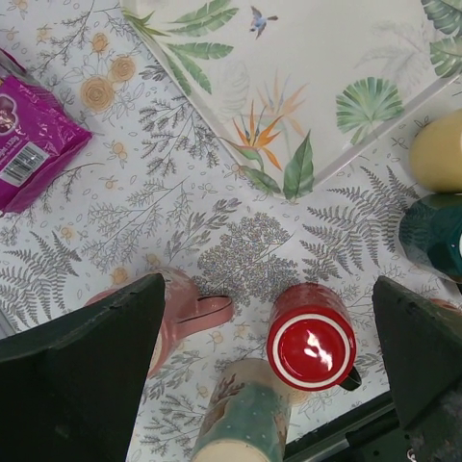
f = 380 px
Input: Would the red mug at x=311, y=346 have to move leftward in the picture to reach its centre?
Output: yes
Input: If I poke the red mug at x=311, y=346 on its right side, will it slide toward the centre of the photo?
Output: yes
